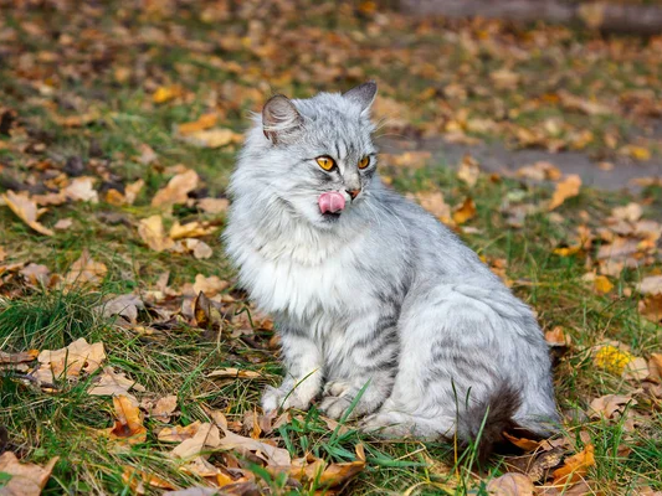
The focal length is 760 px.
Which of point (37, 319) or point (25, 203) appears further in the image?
point (25, 203)

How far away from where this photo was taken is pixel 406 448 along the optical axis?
327cm

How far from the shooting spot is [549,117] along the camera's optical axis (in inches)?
343

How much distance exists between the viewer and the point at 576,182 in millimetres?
5993

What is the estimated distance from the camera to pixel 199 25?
1034 cm

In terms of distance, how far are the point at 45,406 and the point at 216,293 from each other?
1.57 metres

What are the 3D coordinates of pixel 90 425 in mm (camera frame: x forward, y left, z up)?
(3068, 965, -714)

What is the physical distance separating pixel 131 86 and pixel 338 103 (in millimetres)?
4511

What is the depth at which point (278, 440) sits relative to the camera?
10.6 feet

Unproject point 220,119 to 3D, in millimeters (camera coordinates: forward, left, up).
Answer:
(7092, 1024, 1191)

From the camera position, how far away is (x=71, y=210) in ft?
16.2

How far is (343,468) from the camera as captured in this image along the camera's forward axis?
288cm

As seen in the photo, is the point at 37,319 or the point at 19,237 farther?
the point at 19,237

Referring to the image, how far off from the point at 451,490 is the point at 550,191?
3.81m

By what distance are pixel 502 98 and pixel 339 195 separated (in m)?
6.50

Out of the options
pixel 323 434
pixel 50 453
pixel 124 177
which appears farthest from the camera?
pixel 124 177

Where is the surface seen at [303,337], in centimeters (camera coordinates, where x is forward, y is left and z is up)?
(376, 13, -44)

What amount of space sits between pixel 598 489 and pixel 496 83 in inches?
300

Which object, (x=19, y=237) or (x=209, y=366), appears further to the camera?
(x=19, y=237)

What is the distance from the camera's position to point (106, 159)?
5.77 meters

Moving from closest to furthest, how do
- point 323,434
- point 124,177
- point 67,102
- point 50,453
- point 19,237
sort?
point 50,453
point 323,434
point 19,237
point 124,177
point 67,102

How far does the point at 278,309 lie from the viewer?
144 inches

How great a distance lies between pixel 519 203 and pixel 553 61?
247 inches
